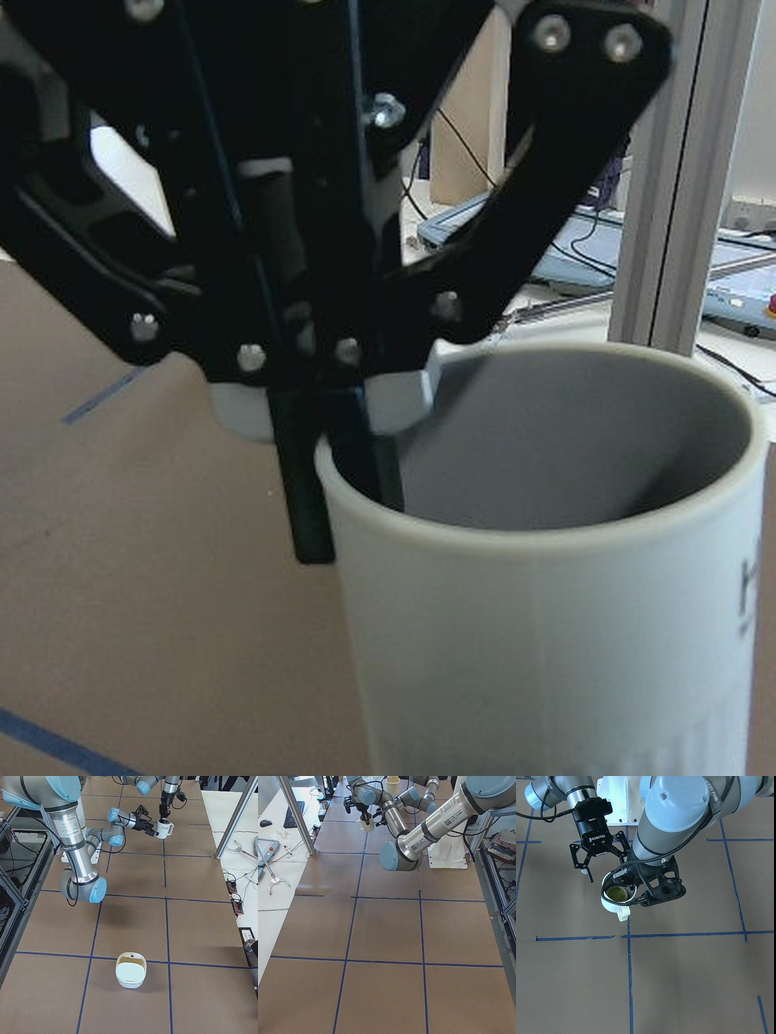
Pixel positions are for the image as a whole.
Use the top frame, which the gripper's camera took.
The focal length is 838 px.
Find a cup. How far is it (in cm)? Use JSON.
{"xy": [566, 630], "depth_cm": 14.3}
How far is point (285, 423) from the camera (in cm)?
17.4
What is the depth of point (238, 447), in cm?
61.0
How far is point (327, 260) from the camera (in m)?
0.16
